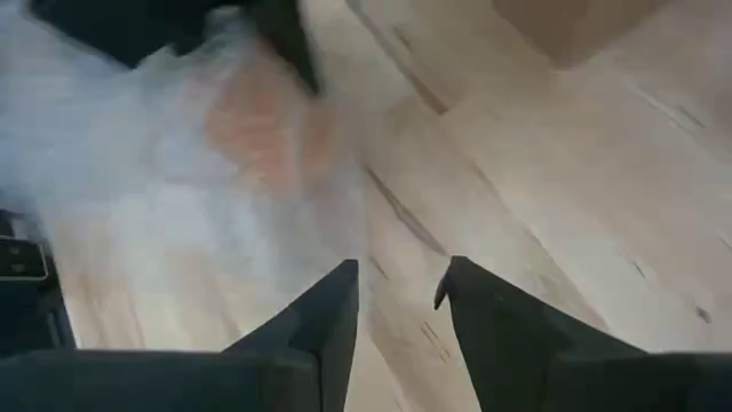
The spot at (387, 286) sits 262 millimetres from the camera.
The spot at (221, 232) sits 306 millimetres from the camera.
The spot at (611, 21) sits 262 millimetres from the camera.
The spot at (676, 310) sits 218 millimetres from the camera.
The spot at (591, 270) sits 234 millimetres from the camera.
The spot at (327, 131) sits 307 millimetres from the camera.
